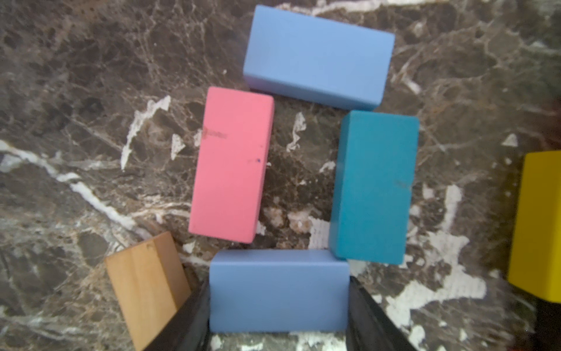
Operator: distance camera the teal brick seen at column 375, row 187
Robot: 3.3 inches.
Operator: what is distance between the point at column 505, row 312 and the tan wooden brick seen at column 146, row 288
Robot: 6.9 inches.
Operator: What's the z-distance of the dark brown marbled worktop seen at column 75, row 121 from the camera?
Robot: 4.0 inches.
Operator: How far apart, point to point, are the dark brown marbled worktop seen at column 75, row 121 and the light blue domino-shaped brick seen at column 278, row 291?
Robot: 5.1 inches.
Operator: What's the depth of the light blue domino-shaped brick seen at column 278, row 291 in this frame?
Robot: 3.3 inches.
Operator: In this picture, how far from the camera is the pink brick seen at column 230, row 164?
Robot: 3.3 inches.
